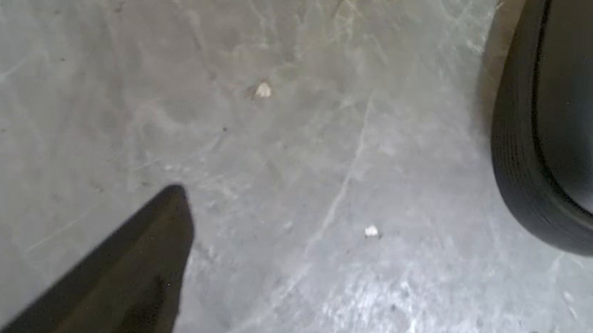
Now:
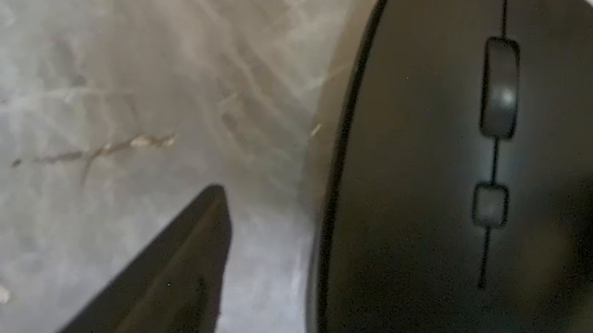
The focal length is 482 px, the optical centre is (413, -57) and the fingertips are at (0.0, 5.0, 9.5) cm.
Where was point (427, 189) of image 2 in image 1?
out of view
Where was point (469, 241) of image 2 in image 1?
out of view
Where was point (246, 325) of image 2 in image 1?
[435, 146]
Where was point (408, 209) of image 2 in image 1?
out of view
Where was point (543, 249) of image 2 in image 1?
out of view
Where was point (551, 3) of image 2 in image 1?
out of view
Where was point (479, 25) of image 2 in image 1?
out of view
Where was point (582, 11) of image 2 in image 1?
out of view
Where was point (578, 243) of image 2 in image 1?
out of view
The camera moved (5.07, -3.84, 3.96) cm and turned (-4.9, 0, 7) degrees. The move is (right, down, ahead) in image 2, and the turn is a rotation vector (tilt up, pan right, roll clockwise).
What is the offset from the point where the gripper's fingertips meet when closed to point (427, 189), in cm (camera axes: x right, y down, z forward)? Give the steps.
In image 1: out of view, so can't triangulate
Depth ≈ 8.7 cm
Right of the camera ≈ 0.2 cm
Down from the camera ≈ 4.2 cm
From the fingertips = (right, down, depth) − fingertips = (0.2, 4.2, 8.7) − (0.0, 5.0, 9.5) = (0.2, -0.8, -0.8) cm
Between the fingers? maybe
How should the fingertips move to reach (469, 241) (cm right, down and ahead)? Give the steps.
In image 1: out of view, so can't triangulate
Depth ≈ 8.6 cm
Right of the camera ≈ 1.0 cm
Down from the camera ≈ 5.0 cm
From the fingertips = (right, down, depth) − fingertips = (1.0, 5.0, 8.6) − (0.0, 5.0, 9.5) = (1.0, 0.0, -0.9) cm
Between the fingers? yes
